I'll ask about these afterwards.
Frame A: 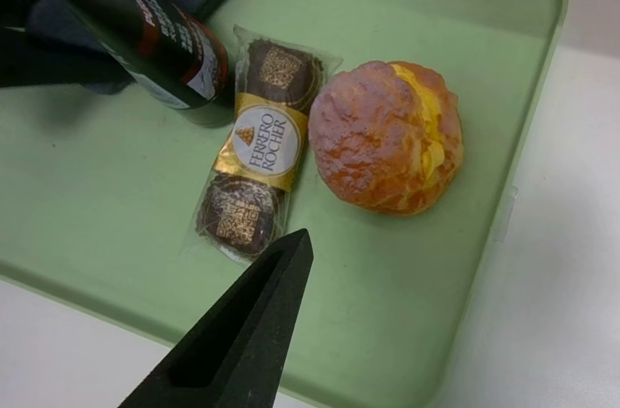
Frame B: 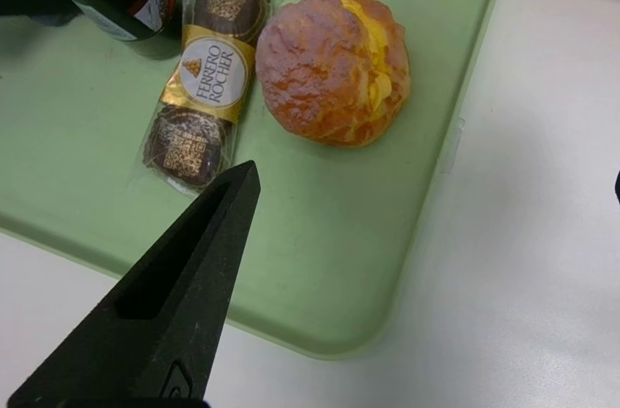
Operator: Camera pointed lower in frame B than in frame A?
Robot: yes
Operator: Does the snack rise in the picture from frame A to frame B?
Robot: yes
